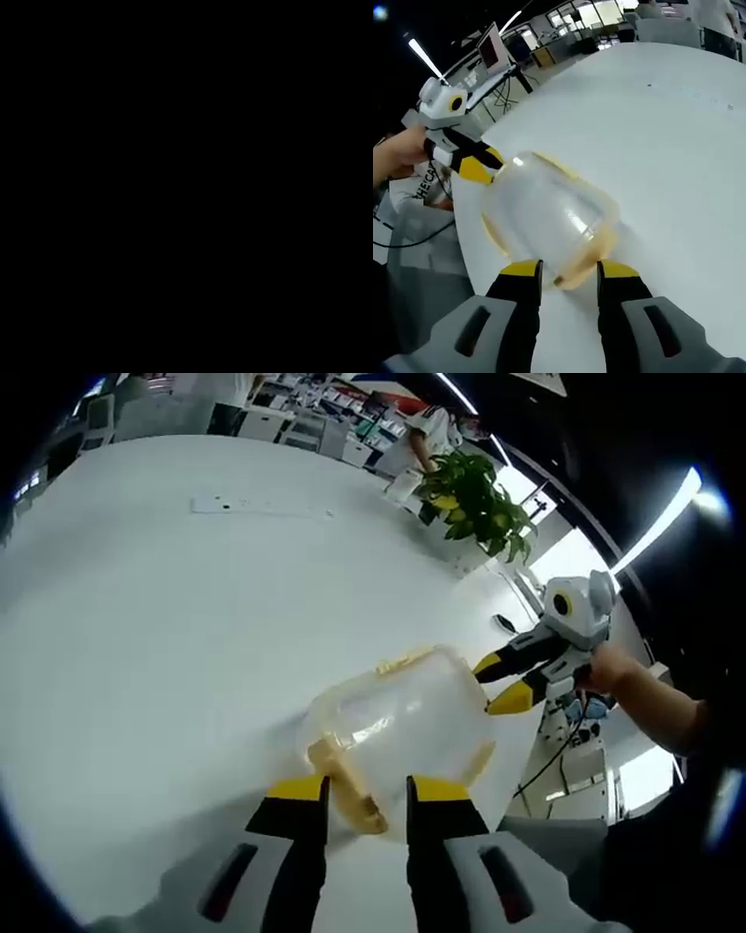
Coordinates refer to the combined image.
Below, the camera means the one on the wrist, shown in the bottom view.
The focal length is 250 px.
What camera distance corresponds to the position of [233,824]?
0.408ft

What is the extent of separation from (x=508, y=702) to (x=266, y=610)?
0.251 meters

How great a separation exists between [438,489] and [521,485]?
5.841m

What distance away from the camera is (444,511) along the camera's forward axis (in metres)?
0.562

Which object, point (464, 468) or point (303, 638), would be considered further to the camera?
point (464, 468)

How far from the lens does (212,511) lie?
256 millimetres

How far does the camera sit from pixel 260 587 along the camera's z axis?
0.243m

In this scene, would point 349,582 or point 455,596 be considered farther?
point 455,596

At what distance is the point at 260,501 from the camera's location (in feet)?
1.075

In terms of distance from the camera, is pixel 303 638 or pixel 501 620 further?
pixel 501 620

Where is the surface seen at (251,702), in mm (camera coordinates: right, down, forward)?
(-94, 33, 180)

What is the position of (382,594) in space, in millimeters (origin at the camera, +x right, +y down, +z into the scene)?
(20, -102, 362)

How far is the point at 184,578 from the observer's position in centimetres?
19.1

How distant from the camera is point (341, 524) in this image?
42.7 cm

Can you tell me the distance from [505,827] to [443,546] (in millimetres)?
665

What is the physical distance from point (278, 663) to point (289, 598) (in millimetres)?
85

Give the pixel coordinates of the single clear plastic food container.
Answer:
[398, 723]

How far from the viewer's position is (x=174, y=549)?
0.641ft
